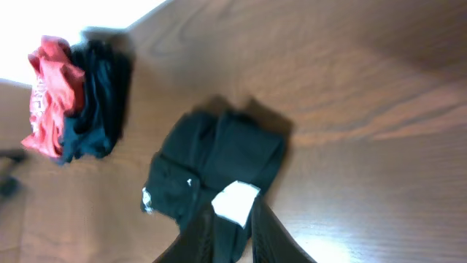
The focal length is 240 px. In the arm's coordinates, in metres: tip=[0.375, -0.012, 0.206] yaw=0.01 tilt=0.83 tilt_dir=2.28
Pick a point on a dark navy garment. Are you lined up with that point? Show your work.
Dark navy garment: at (217, 152)
Going straight down, the gripper lands at: (341, 188)
Offset right in the image ≈ -0.130 m
Offset up in the image ≈ 0.043 m
Image right, in the arm's axes = (cos(yaw), sin(yaw)) = (cos(0.01), sin(0.01)) = (1.000, 0.010)
Image up, in the arm's axes = (-sin(yaw), cos(yaw)) = (-0.010, 1.000)
Move = offset right × image right + offset up × image up = -0.130 × (1.000, 0.010) + 0.043 × (-0.010, 1.000) = (-0.130, 0.042) m
Target = tip + move = (0.375, -0.012) + (-0.130, 0.042) = (0.245, 0.030) m
Length of the move = √((-0.130)² + 0.042²) = 0.137 m
Lined up (within 0.02 m)? 0.137 ≥ 0.02, so no
